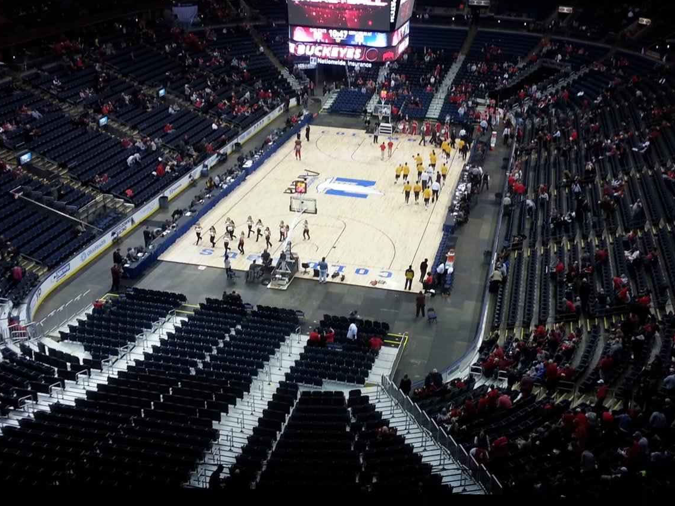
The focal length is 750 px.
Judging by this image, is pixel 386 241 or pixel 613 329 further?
pixel 386 241

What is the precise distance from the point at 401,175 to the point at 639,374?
67.3 feet

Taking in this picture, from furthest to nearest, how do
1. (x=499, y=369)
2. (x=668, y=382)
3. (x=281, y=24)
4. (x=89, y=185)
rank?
(x=281, y=24) → (x=89, y=185) → (x=499, y=369) → (x=668, y=382)

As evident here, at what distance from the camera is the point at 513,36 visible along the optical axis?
51.5m

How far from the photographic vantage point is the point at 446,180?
35103 mm

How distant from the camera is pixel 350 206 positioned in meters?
32.1

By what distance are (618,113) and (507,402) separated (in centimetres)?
2521

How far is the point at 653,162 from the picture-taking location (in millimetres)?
29234

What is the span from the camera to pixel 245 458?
1437 cm

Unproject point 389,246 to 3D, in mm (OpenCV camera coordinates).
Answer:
(1990, -253, 28295)

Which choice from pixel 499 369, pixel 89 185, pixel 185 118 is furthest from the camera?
pixel 185 118

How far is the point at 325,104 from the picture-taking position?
4692 centimetres

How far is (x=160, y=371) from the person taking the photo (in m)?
19.4

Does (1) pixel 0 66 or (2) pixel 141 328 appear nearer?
(2) pixel 141 328

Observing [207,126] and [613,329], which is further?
[207,126]

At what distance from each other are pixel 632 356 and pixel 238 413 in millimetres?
9168

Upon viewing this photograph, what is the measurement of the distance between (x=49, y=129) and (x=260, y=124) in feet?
40.8

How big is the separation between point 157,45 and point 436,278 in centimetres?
2867

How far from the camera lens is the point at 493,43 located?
51.1 meters

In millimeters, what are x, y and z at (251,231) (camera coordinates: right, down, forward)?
(-3281, -836, 28944)

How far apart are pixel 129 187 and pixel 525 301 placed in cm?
1767

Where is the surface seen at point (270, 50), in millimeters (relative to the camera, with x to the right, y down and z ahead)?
(-4629, -13987, 51363)

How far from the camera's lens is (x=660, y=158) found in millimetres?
29182
